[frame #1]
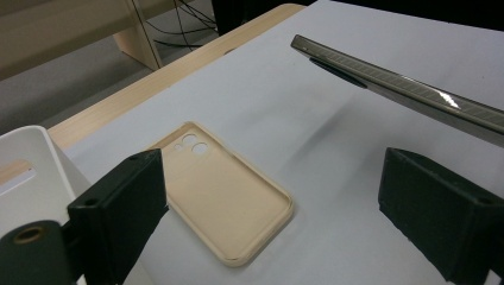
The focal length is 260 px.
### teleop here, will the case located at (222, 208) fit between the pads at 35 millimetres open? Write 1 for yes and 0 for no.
0

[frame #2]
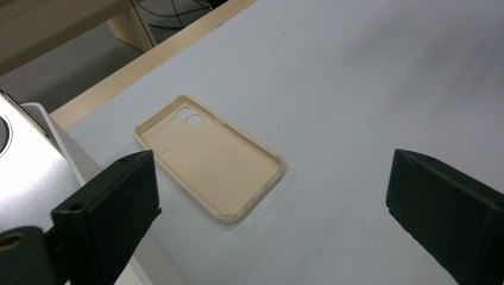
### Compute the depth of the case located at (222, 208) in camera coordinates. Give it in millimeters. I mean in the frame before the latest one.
roughly 238 millimetres

